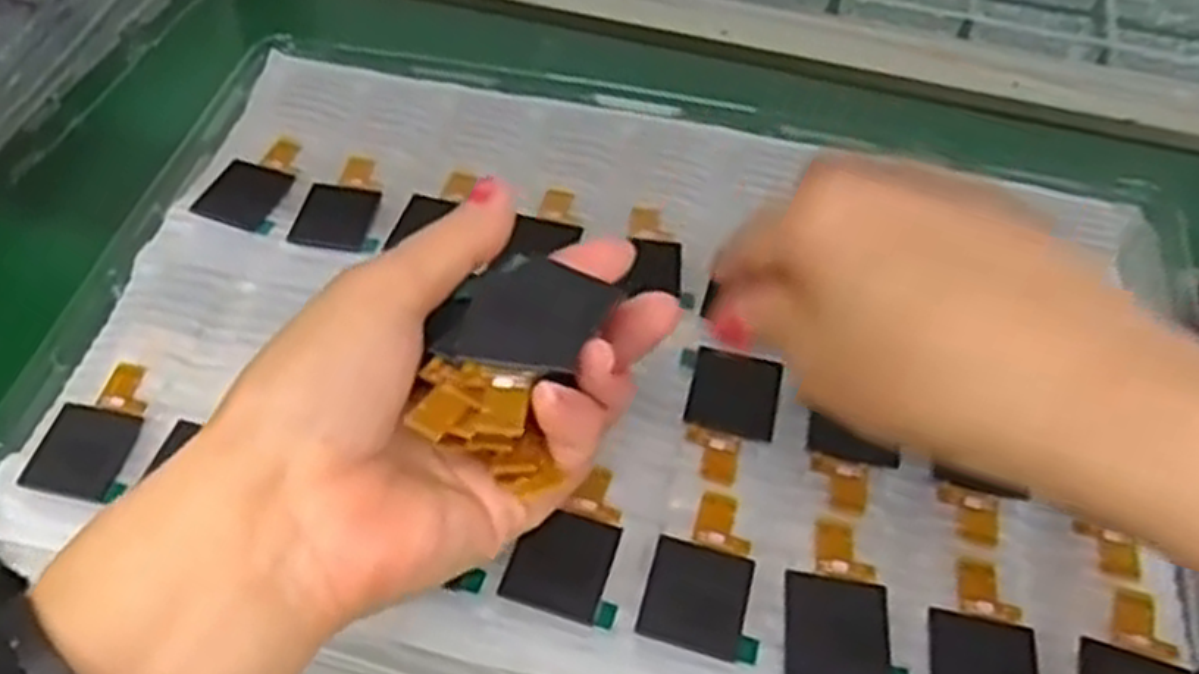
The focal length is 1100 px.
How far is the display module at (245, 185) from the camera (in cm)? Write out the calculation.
Edge pixels: (294, 141), (220, 223)
Actual size: about 4.2 cm
Size in pixels = sqrt((294 - 220)^2 + (223 - 141)^2) = 110 px
Distance = focal length * actual size / size in pixels = 1100 * 4.2 / 110 = 42.0 cm
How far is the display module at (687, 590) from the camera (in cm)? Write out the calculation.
Edge pixels: (645, 585), (746, 611)
Actual size: about 2.9 cm
Size in pixels = sqrt((746 - 645)^2 + (611 - 585)^2) = 104 px
Distance = focal length * actual size / size in pixels = 1100 * 2.9 / 104 = 30.7 cm
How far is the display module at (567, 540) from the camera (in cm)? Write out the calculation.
Edge pixels: (597, 468), (550, 613)
Actual size: about 4.4 cm
Size in pixels = sqrt((597 - 550)^2 + (613 - 468)^2) = 152 px
Distance = focal length * actual size / size in pixels = 1100 * 4.4 / 152 = 31.8 cm
